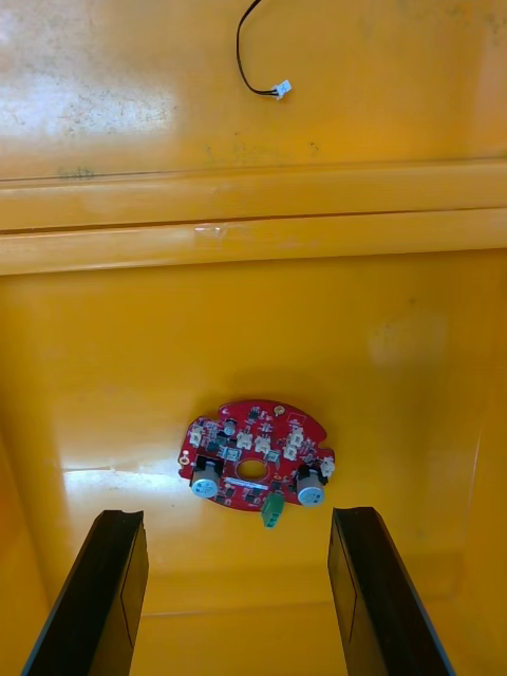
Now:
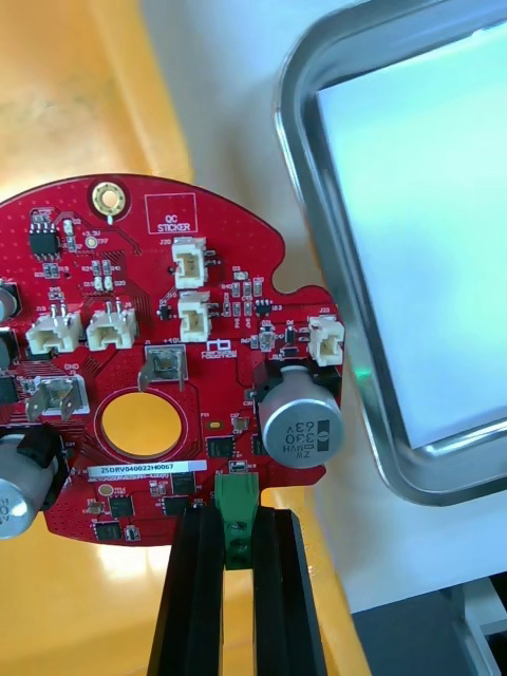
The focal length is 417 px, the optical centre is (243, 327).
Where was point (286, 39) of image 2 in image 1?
out of view
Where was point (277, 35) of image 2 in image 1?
out of view
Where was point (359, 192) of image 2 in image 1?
out of view
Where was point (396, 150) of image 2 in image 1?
out of view
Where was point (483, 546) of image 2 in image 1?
out of view
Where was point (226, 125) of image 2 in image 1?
out of view
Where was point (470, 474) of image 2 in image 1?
out of view
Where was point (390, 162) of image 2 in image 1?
out of view
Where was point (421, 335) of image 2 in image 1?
out of view
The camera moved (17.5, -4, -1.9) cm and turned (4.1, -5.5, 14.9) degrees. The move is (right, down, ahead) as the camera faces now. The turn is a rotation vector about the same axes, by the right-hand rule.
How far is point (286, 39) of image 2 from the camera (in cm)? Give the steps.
Match in image 1: out of view, so can't triangulate
Depth by eye: about 20.4 cm
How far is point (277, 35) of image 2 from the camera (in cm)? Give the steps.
Match in image 1: out of view, so can't triangulate
Depth by eye: about 20.4 cm
